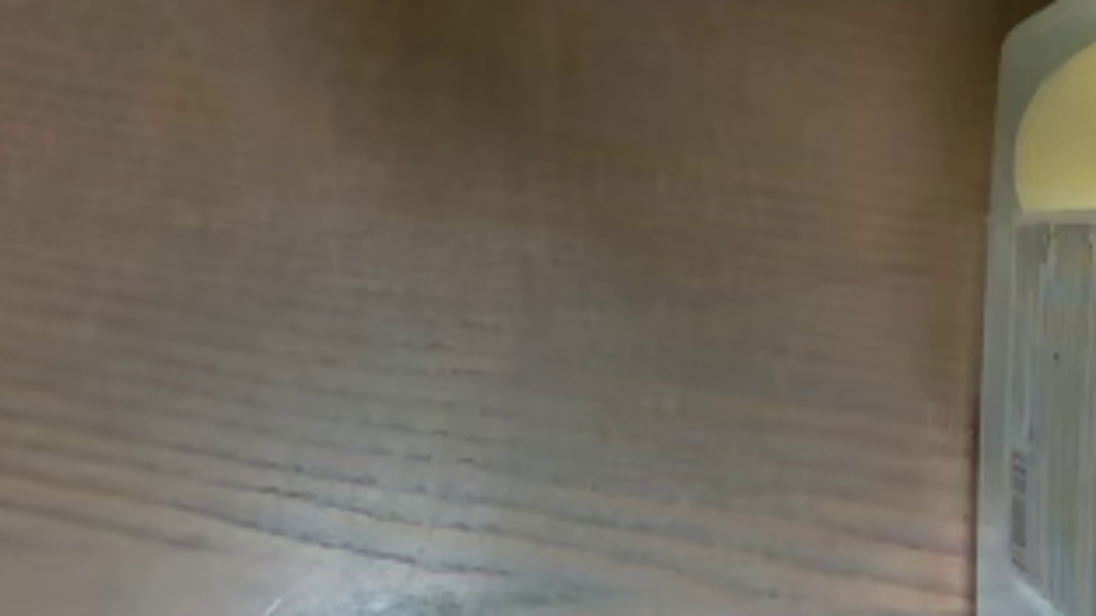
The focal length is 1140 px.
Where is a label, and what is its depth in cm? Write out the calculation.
Pixel: (1069, 253)
Edges: (1056, 611), (1073, 220)
Size in the image = √((1073 - 1056)² + (611 - 220)²) = 391 px
Actual size ≈ 8.0 cm
Distance = focal length · actual size / size in the image = 1140 · 8.0 / 391 = 23.3 cm
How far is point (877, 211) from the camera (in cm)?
27.6
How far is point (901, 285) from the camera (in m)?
0.278
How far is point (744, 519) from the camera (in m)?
0.279
